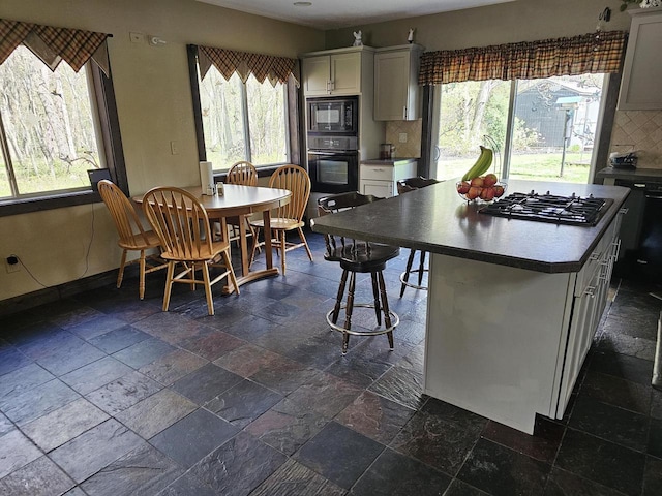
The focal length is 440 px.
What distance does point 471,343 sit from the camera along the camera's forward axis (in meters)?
1.89

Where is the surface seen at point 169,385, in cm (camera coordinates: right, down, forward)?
(-83, 71, 225)

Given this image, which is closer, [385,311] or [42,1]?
[385,311]

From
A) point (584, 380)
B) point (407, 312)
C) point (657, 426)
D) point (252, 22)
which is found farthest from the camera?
point (252, 22)

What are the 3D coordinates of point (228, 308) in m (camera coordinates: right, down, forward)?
(-0.75, 0.44, 3.18)

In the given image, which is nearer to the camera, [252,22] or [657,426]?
[657,426]

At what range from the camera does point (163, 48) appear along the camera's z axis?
3.83 m

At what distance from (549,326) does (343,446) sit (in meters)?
0.95

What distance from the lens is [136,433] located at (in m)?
1.90

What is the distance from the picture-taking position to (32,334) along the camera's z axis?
2838 mm

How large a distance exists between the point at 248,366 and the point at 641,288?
10.0 ft

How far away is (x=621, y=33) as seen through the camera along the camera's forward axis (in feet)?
12.1

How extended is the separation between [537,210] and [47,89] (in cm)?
350

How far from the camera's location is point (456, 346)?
194 centimetres

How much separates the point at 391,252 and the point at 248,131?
9.80 ft

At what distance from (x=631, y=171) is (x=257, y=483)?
12.3ft

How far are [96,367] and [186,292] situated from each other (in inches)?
43.8

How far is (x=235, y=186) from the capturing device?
4.01 meters

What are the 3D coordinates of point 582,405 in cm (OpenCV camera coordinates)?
(117, 74, 204)

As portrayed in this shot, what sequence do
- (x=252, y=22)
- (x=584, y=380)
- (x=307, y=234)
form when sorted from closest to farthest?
(x=584, y=380) → (x=252, y=22) → (x=307, y=234)

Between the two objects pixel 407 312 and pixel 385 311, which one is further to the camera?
pixel 407 312

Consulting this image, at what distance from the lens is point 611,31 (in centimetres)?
374

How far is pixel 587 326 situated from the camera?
6.90 feet
